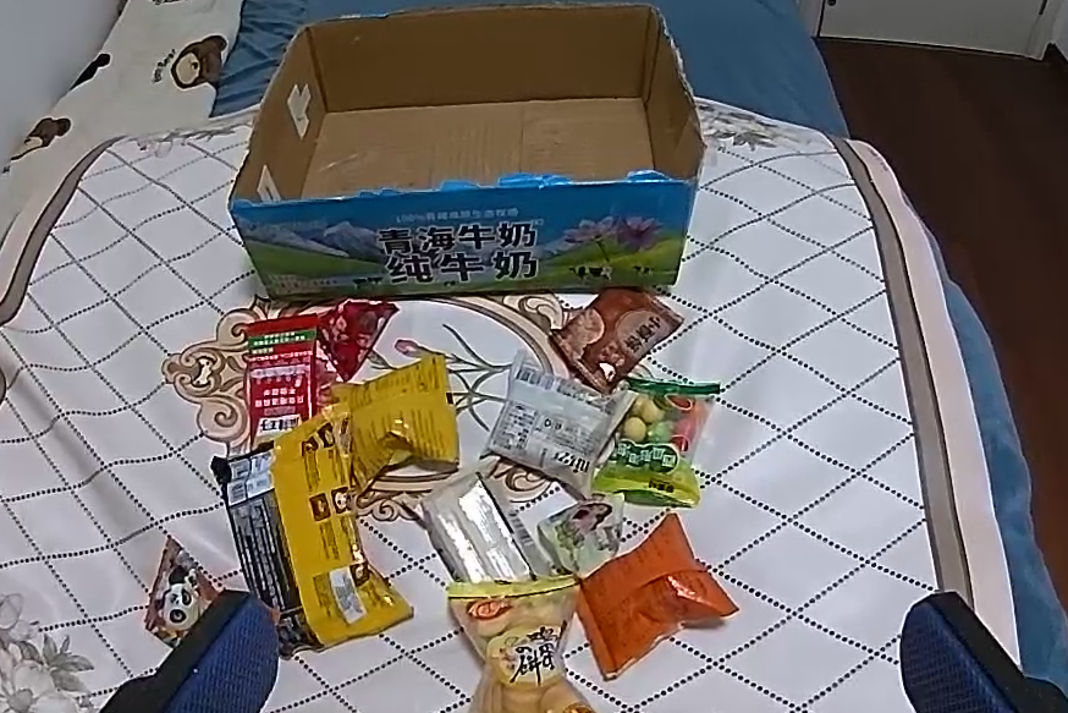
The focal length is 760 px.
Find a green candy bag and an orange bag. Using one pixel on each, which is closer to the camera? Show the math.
Green candy bag: at (650, 465), depth ≈ 53.5 cm
Orange bag: at (656, 586), depth ≈ 47.5 cm
Compare the depths: 47.5 < 53.5
Closer: orange bag
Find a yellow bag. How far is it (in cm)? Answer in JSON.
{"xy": [345, 597], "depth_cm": 49.0}
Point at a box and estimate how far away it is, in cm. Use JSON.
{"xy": [521, 144], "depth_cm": 66.0}
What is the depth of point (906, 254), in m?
0.610
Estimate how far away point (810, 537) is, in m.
0.499
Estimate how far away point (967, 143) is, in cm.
179.9
